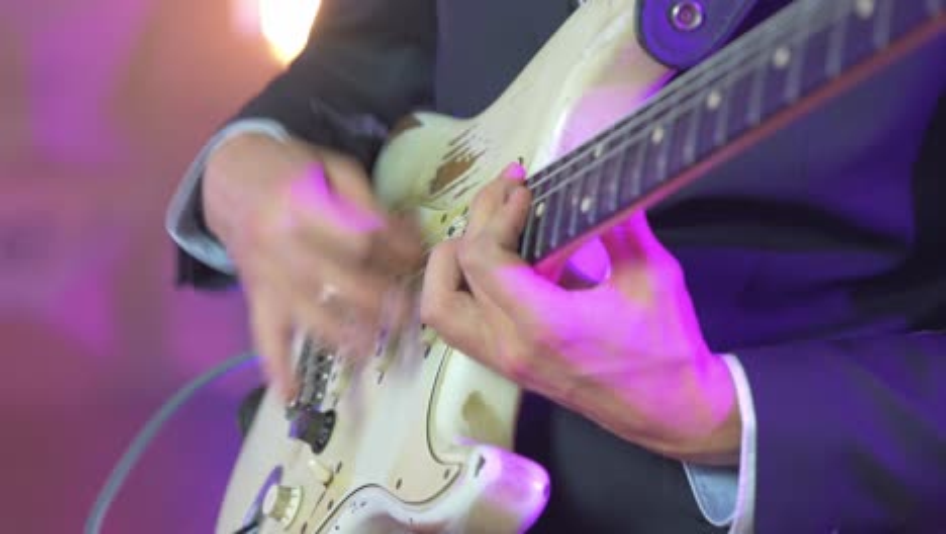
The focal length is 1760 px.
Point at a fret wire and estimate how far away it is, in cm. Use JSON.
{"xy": [797, 69], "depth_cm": 92.0}
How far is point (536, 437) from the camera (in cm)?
124.6
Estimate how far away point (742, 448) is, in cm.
111.0
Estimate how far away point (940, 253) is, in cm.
117.4
